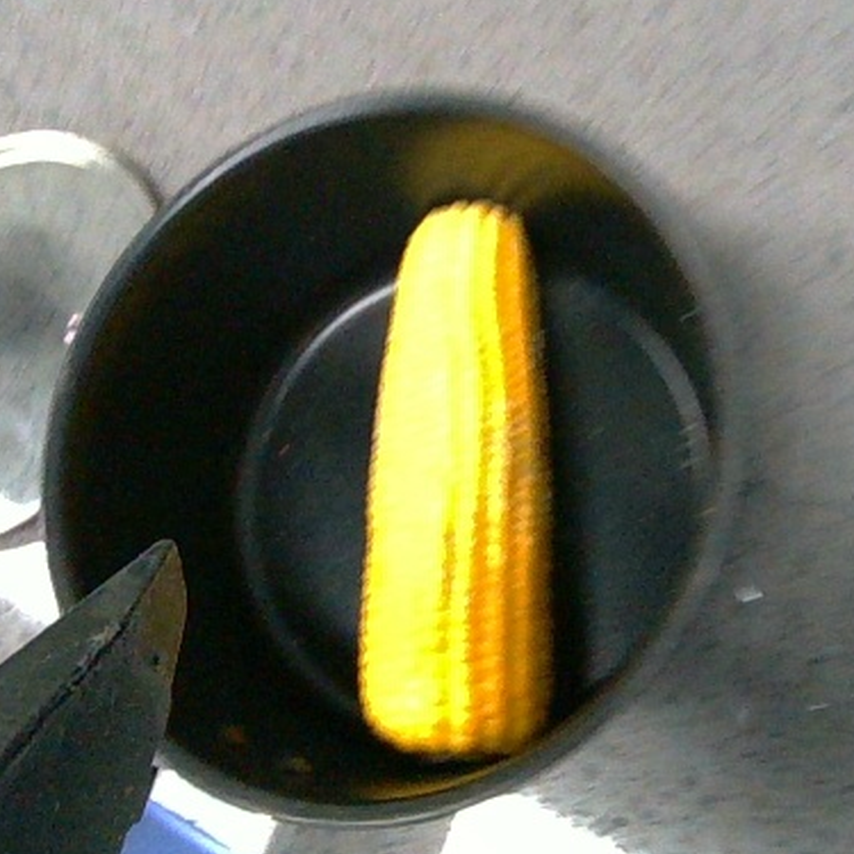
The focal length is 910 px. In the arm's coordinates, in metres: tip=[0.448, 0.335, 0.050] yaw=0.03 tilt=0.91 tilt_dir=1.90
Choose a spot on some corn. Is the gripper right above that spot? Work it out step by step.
Corn: pixel (456, 565)
Going straight down, the gripper lands at: (655, 611)
Gap right in the picture ≈ -0.053 m
Gap up in the picture ≈ 0.014 m
Picture right, in the arm's axes = (cos(yaw), sin(yaw)) = (cos(0.03), sin(0.03)) = (1.000, 0.030)
Picture up, in the arm's axes = (-sin(yaw), cos(yaw)) = (-0.030, 1.000)
Move = gap right * picture right + gap up * picture up = -0.053 * (1.000, 0.030) + 0.014 * (-0.030, 1.000) = (-0.053, 0.012) m
Target = tip + move = (0.448, 0.335) + (-0.053, 0.012) = (0.395, 0.347) m
Distance to move = sqrt((-0.053)^2 + 0.012^2) = 0.054 m
Lined up (within 0.02 m)? 0.054 >= 0.02, so no
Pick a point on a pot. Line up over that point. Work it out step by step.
Pot: pixel (219, 383)
Going straight down, the gripper lands at: (655, 611)
Gap right in the picture ≈ -0.136 m
Gap up in the picture ≈ 0.073 m
Picture right, in the arm's axes = (cos(yaw), sin(yaw)) = (cos(0.03), sin(0.03)) = (1.000, 0.030)
Picture up, in the arm's axes = (-sin(yaw), cos(yaw)) = (-0.030, 1.000)
Move = gap right * picture right + gap up * picture up = -0.136 * (1.000, 0.030) + 0.073 * (-0.030, 1.000) = (-0.138, 0.069) m
Target = tip + move = (0.448, 0.335) + (-0.138, 0.069) = (0.310, 0.404) m
Distance to move = sqrt((-0.138)^2 + 0.069^2) = 0.154 m
Already lined up (within 0.02 m)? 0.154 >= 0.02, so no
